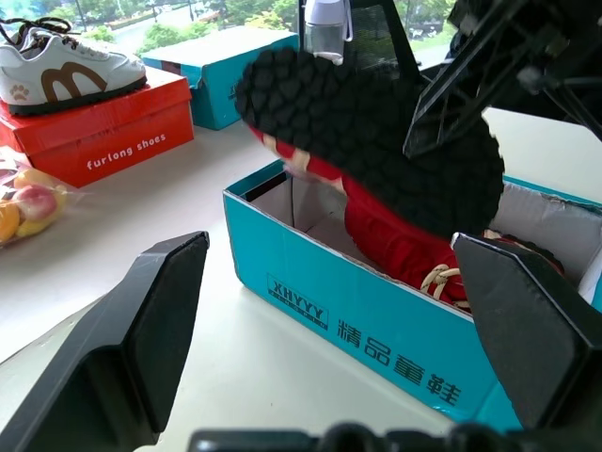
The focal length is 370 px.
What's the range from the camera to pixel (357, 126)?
17.3 centimetres
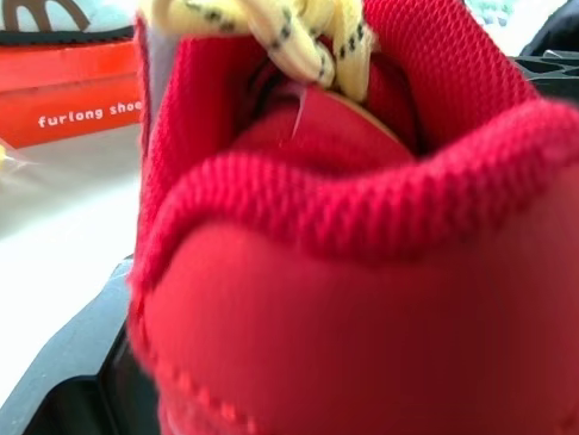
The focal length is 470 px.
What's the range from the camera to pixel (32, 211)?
30.6 centimetres
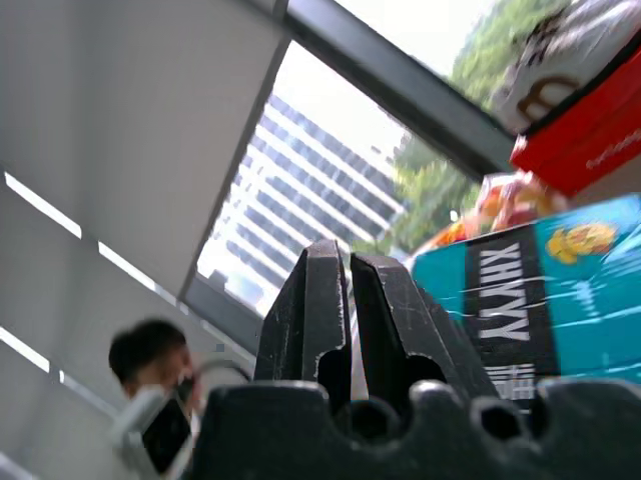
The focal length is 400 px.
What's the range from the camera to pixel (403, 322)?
7.0 centimetres
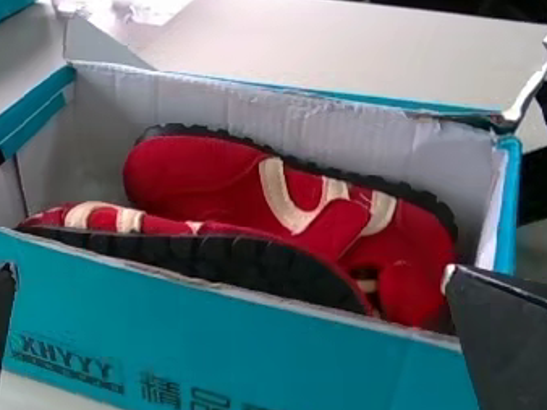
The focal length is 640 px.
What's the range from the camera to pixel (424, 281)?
23.7 centimetres
